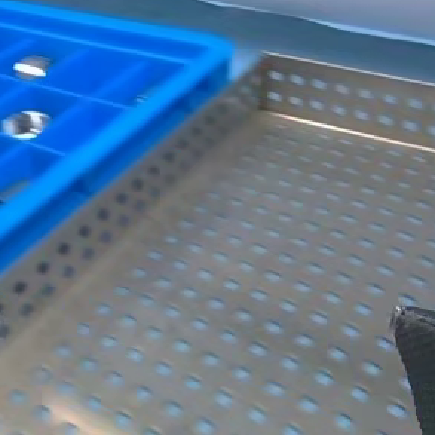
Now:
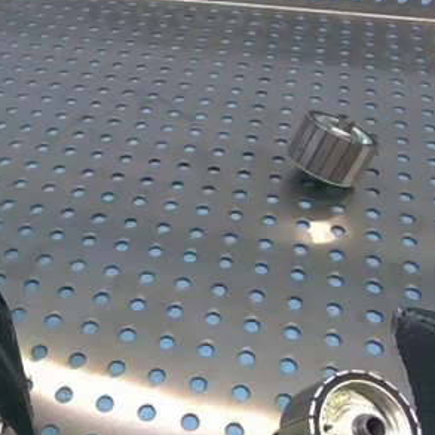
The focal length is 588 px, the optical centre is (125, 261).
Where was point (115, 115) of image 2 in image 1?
hidden
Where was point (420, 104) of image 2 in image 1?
out of view
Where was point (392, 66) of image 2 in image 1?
out of view
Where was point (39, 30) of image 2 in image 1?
[327, 187]
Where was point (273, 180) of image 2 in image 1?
out of view
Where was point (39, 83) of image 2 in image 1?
[324, 270]
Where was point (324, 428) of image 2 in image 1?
out of view
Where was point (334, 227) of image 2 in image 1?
out of view
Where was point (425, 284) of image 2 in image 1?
out of view
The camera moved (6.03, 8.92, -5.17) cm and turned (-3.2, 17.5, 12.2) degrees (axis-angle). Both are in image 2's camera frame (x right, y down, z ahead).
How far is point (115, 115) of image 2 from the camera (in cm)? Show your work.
In image 1: hidden, so can't triangulate
Estimated depth ≈ 35.0 cm
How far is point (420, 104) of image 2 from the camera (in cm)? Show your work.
In image 1: out of view, so can't triangulate
Estimated depth ≈ 35.3 cm
